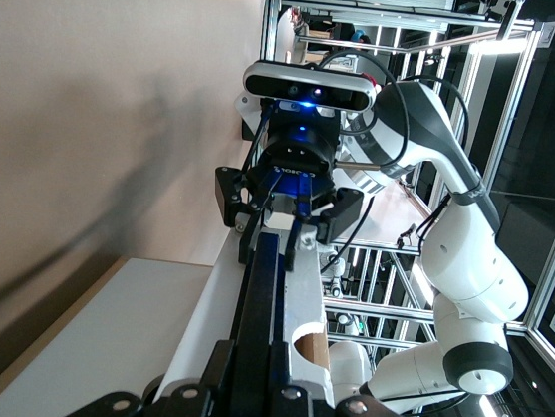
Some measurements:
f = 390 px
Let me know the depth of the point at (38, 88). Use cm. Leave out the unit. 24.4
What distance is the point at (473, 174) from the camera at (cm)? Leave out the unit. 48.9
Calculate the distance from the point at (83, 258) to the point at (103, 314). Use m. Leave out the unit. 0.056
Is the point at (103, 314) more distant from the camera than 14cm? yes
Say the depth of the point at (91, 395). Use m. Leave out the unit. 0.228
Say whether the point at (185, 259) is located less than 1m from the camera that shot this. yes
